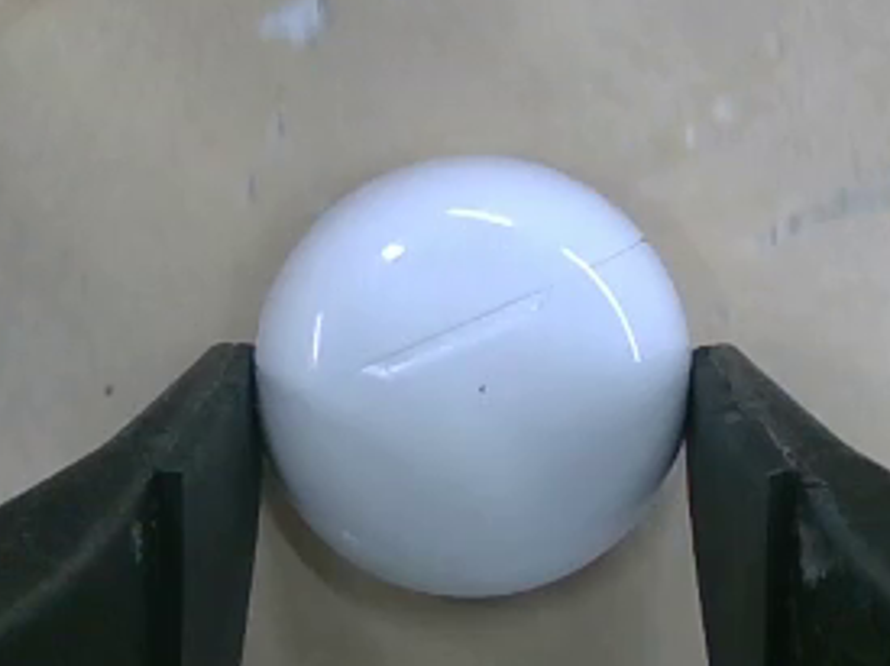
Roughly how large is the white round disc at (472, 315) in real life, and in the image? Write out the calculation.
Physical size ≈ 4.8 cm
Opposite edges: (472, 160), (472, 596)
Size in pixels = 596 - 160 = 436 px
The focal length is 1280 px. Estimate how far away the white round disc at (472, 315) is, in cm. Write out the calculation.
Depth = focal length * physical size / size in pixels = 1280 * 4.8 / 436 = 14.1 cm
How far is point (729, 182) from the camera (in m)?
0.16
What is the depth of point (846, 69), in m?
0.16
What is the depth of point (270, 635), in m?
0.16
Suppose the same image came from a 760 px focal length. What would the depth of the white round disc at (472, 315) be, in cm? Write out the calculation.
Depth = focal length * physical size / size in pixels = 760 * 4.8 / 436 = 8.4 cm
